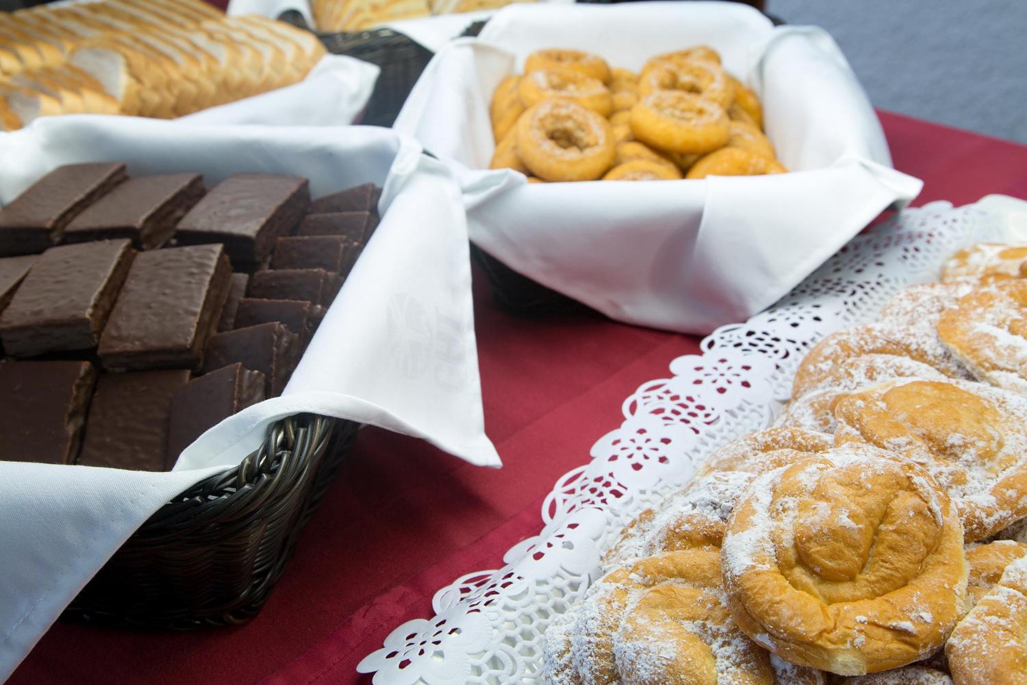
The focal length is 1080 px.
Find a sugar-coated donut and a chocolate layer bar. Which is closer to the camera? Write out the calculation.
Sugar-coated donut: pixel (846, 562), depth ≈ 44.6 cm
Chocolate layer bar: pixel (138, 210), depth ≈ 68.9 cm
Depths: 44.6 < 68.9
Closer: sugar-coated donut
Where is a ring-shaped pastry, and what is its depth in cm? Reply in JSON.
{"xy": [680, 123], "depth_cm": 80.8}
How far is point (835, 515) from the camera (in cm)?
44.9
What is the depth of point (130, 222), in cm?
67.5
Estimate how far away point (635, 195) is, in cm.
71.0
